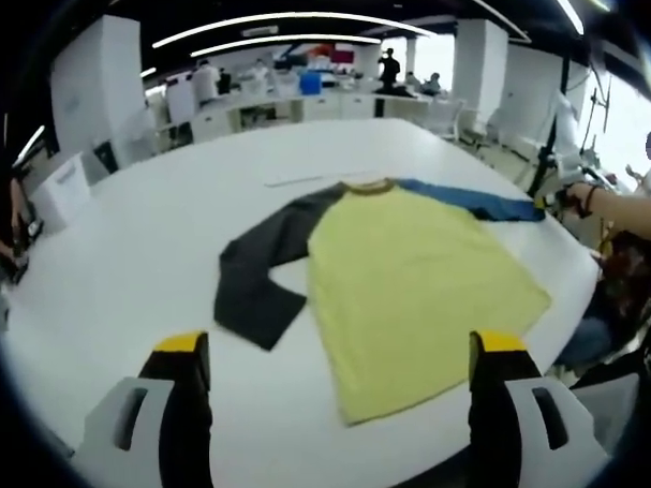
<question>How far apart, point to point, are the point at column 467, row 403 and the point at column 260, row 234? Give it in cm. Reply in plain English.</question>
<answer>The real-world distance between the point at column 467, row 403 and the point at column 260, row 234 is approximately 38.4 cm.</answer>
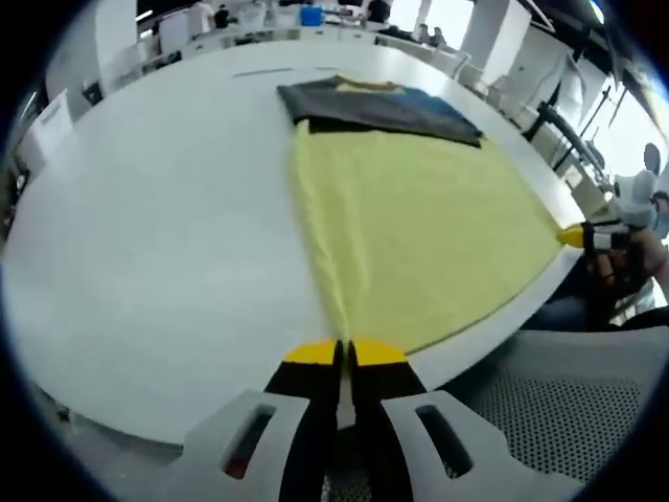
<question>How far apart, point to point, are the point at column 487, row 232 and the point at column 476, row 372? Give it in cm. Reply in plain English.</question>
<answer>The real-world distance between the point at column 487, row 232 and the point at column 476, row 372 is approximately 13.2 cm.</answer>
